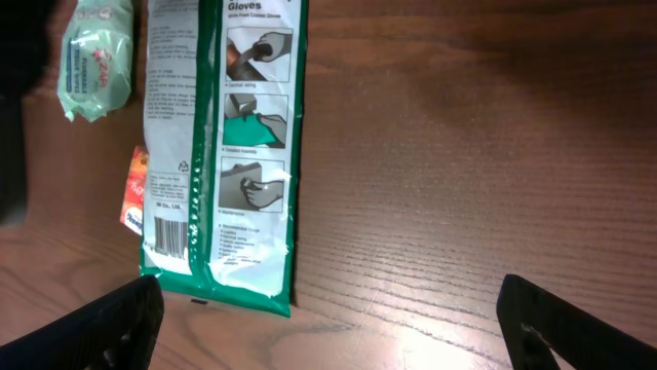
> right of the claw: the barcode?
no
> I want to know how far the pack @ (227,45) is from the camera. (in inches)
9.6 inches
> How far away along the pointing direction is the small teal packet from the gripper fingertips, in inches?
10.1 inches
> what's the side-to-side gap from the fingers to the pack @ (227,45)
(in inches)
left 2.9 inches
> in gripper-cam coordinates, is the small teal packet an up move or a down move?
up
> Approach-axis distance from fingertips to the barcode, please. (in inches)
6.1 inches
> In the gripper frame, how far must I translate up or down so I'm aligned with the pack @ (227,45), in inches?
up 2.4 inches
